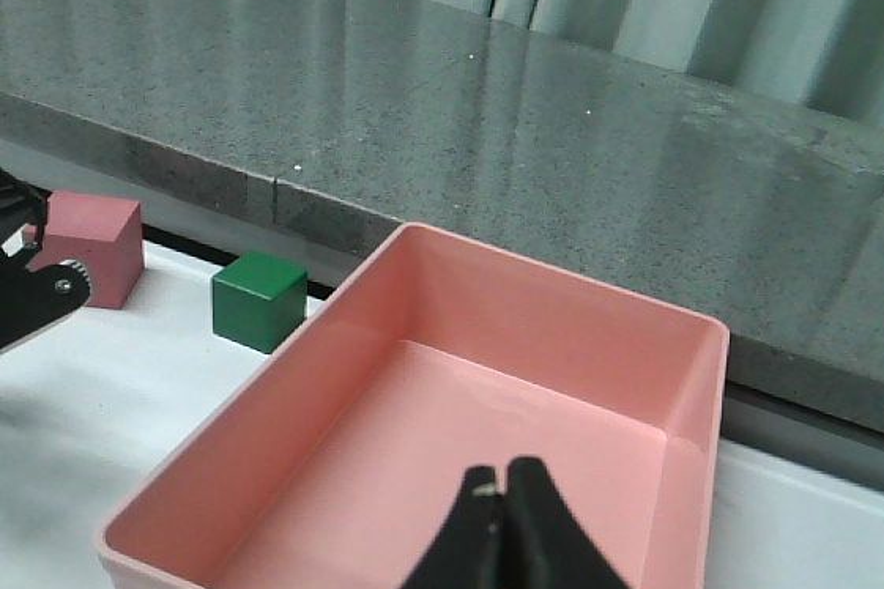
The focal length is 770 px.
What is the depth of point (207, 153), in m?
0.597
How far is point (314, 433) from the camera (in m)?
0.483
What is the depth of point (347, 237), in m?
0.591
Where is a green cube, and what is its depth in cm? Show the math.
Position in the image: (260, 292)
Endpoints: (244, 344), (271, 255)
Apparent span = sqrt((271 - 244)^2 + (344 - 255)^2) = 93 px
Actual span: about 6.9 cm
Depth = focal length * actual span / apparent span = 770 * 6.9 / 93 = 57.1 cm
